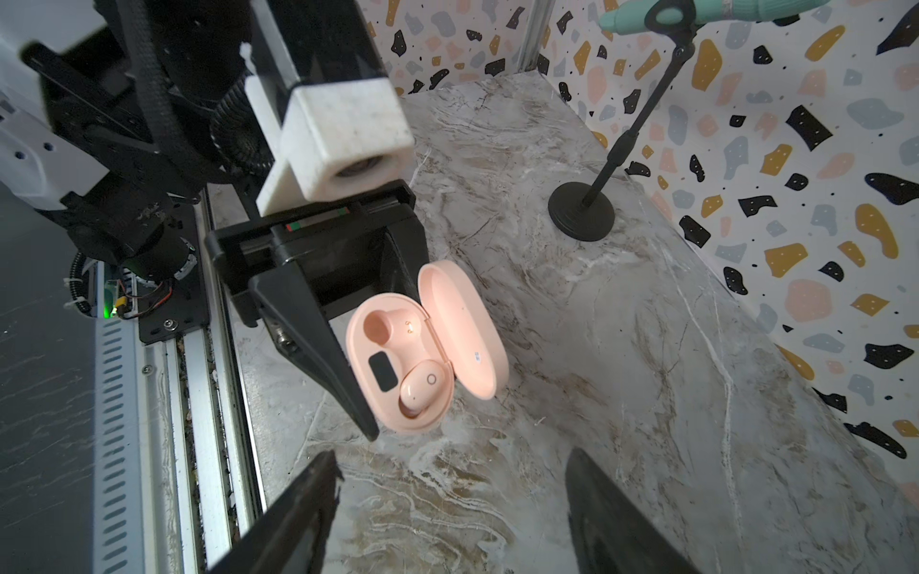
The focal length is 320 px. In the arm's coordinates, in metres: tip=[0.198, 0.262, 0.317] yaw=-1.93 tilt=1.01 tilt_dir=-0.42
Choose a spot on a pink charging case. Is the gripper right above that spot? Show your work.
Pink charging case: at (400, 333)
Going straight down, the gripper lands at: (421, 485)
Offset right in the picture ≈ -0.019 m
Offset up in the picture ≈ 0.054 m
Picture right, in the arm's axes = (cos(yaw), sin(yaw)) = (cos(-1.93), sin(-1.93)) = (-0.352, -0.936)
Picture up, in the arm's axes = (-sin(yaw), cos(yaw)) = (0.936, -0.352)
Move = offset right · picture right + offset up · picture up = -0.019 · (-0.352, -0.936) + 0.054 · (0.936, -0.352) = (0.057, -0.001) m
Target = tip + move = (0.198, 0.262) + (0.057, -0.001) = (0.255, 0.261) m
Length of the move = √(0.057² + (-0.001)²) = 0.057 m
Lined up (within 0.02 m)? 0.057 ≥ 0.02, so no
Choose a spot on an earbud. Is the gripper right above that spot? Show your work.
Earbud: at (426, 379)
Going straight down, the gripper lands at: (421, 485)
Offset right in the picture ≈ -0.006 m
Offset up in the picture ≈ 0.033 m
Picture right, in the arm's axes = (cos(yaw), sin(yaw)) = (cos(-1.93), sin(-1.93)) = (-0.352, -0.936)
Picture up, in the arm's axes = (-sin(yaw), cos(yaw)) = (0.936, -0.352)
Move = offset right · picture right + offset up · picture up = -0.006 · (-0.352, -0.936) + 0.033 · (0.936, -0.352) = (0.033, -0.006) m
Target = tip + move = (0.198, 0.262) + (0.033, -0.006) = (0.231, 0.256) m
Length of the move = √(0.033² + (-0.006)²) = 0.034 m
Lined up (within 0.02 m)? 0.034 ≥ 0.02, so no
